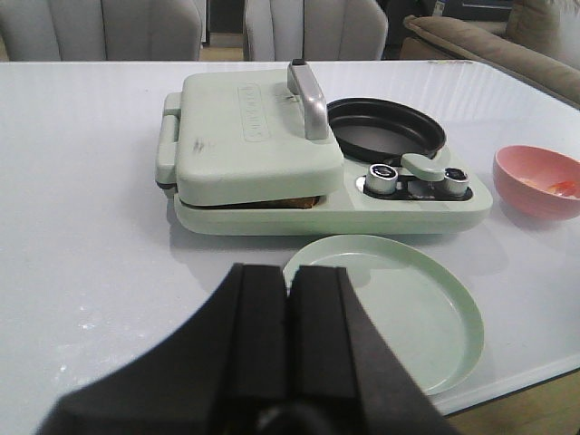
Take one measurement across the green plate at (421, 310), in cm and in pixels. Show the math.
Physical span ≈ 17.4 cm
Edge pixels: (319, 240), (476, 362)
Apparent span = √((476 − 319)² + (362 − 240)²) = 199 px
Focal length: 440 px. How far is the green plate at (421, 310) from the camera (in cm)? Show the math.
Distance = focal length × physical span / apparent span = 440 × 17.4 / 199 = 38.5 cm
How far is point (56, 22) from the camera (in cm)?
113.7
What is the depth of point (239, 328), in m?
0.087
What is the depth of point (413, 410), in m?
0.068
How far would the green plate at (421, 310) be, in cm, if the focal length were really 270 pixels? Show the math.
Distance = focal length × physical span / apparent span = 270 × 17.4 / 199 = 23.6 cm
